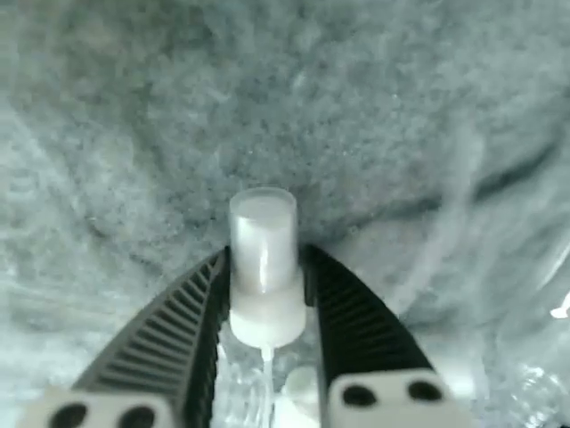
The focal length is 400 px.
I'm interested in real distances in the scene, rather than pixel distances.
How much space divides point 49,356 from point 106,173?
0.096m

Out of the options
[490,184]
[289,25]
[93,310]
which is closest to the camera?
[289,25]

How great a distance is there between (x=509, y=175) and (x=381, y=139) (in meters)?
0.039

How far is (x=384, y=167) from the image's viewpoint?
111 millimetres

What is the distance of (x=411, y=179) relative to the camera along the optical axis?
0.374ft

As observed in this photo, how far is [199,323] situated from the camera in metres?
0.099

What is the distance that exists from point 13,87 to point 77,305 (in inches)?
3.12

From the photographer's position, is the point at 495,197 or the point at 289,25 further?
the point at 495,197

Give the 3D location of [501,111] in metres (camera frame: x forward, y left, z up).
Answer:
(0.102, -0.055, 0.026)

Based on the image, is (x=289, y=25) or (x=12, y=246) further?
(x=12, y=246)

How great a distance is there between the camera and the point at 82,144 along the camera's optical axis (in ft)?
0.353

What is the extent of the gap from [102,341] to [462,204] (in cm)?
13.9

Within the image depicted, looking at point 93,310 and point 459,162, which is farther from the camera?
point 93,310

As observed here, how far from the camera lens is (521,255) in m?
0.132

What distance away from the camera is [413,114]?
0.335ft

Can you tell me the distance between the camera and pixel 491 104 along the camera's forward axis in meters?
0.100

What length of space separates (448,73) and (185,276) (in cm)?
8.6

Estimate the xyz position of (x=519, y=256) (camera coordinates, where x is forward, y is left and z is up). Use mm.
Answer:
(132, -77, -13)

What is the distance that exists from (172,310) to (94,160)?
0.046 m

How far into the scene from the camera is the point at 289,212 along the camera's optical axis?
11.6 centimetres

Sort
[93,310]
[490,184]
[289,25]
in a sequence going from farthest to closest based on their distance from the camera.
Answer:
[93,310] → [490,184] → [289,25]

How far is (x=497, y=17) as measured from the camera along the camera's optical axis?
0.290 ft

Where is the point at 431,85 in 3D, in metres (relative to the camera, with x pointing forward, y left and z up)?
(0.098, -0.036, 0.032)
